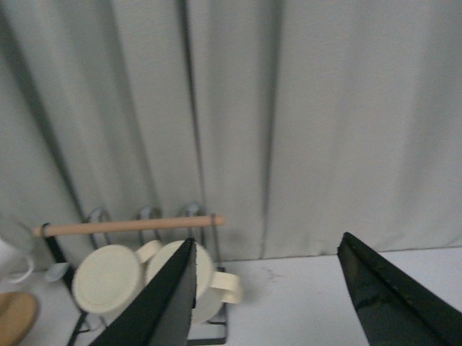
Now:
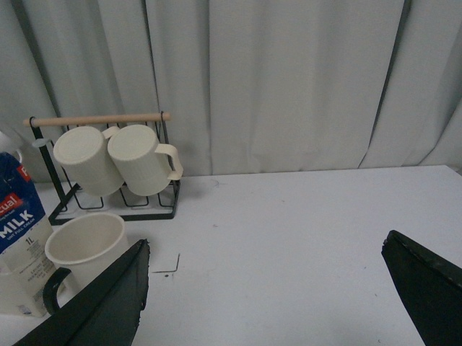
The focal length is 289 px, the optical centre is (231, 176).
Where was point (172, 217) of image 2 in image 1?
[224, 342]
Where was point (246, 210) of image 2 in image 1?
[318, 328]
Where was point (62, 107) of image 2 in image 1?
[81, 195]
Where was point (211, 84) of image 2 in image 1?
[273, 170]
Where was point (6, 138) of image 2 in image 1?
[12, 249]
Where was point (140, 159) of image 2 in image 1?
hidden
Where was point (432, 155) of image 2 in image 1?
out of view
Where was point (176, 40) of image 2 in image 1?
[232, 120]
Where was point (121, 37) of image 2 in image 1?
[160, 121]
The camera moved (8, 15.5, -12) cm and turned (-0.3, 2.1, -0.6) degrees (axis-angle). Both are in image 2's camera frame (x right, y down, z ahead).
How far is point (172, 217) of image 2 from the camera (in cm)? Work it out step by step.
Match in image 1: (224, 342)
Lens distortion: small
Without the rotation = (224, 342) rotated by (0.3, -2.1, 0.6) degrees = (212, 340)
Disparity in y = 340 - 217 = 123 px
Pixels from centre = 340 - 176 = 164 px
Depth = (focal length * move down - pixels from centre * move ahead) / disparity = (289 * 15.5 - 164 * (-12)) / 123 = (4479.5 - (-1968)) / 123 = 6447.5 / 123 = 52.4 cm
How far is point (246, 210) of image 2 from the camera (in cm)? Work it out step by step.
Match in image 1: (318, 328)
Lens distortion: small
Without the rotation = (318, 328) rotated by (0.3, -2.1, 0.6) degrees = (305, 325)
Disparity in y = 325 - 210 = 115 px
Pixels from centre = 325 - 176 = 149 px
Depth = (focal length * move down - pixels from centre * move ahead) / disparity = (289 * 15.5 - 149 * (-12)) / 115 = (4479.5 - (-1788)) / 115 = 6267.5 / 115 = 54.5 cm
